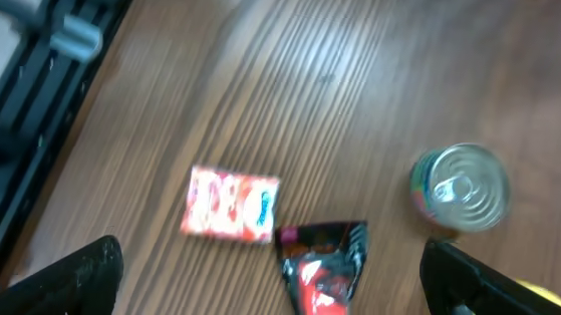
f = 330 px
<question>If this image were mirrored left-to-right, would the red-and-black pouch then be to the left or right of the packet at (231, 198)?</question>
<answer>Left.</answer>
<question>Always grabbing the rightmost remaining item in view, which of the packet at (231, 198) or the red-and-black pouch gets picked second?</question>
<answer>The packet.</answer>
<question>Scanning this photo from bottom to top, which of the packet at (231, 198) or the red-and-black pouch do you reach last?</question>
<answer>The packet.</answer>
